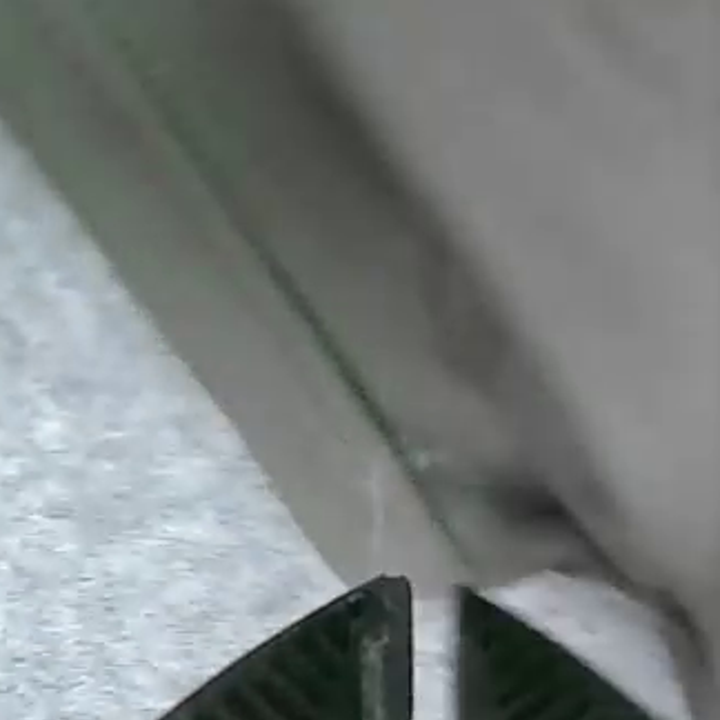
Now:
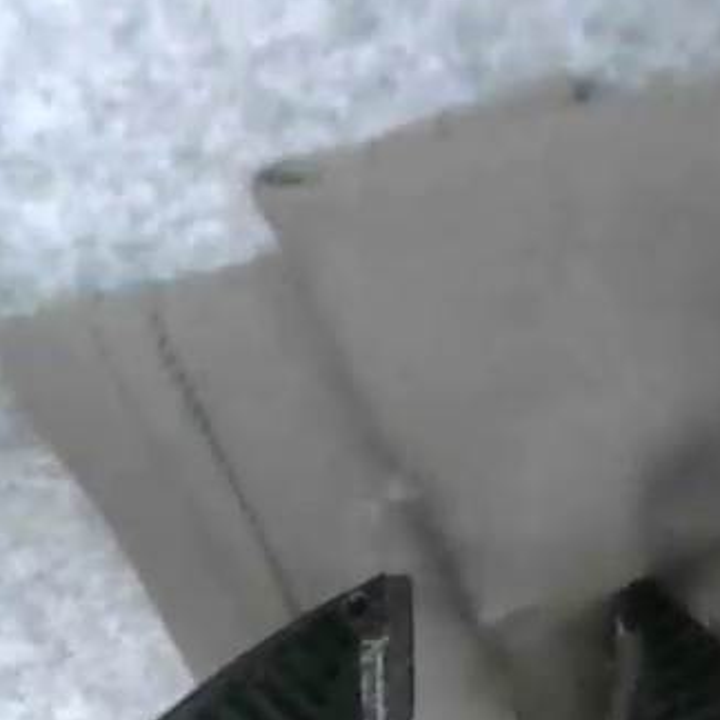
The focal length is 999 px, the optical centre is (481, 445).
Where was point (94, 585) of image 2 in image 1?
[15, 230]
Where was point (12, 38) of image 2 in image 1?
out of view
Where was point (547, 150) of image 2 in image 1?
out of view
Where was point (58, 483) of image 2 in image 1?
out of view
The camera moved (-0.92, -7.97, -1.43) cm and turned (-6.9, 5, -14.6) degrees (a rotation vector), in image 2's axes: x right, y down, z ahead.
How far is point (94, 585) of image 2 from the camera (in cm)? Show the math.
Match in image 1: (15, 230)
Lens distortion: small
Without the rotation = (15, 230) rotated by (6.9, -5, 14.6) degrees = (-25, -46)
Parallax in y = -46 - 585 = -631 px
Pixels from centre = -46 - 445 = -491 px
Depth = (focal length · move down - pixels from centre · move ahead) / parallax = (999 · (-7.97) - (-491) · (-1.43)) / (-631) = (-7962.03 - 702.13) / (-631) = -8664.16 / (-631) = 13.7 cm
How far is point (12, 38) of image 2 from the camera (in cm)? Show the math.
Match in image 1: out of view, so can't triangulate
Depth ≈ 9.4 cm
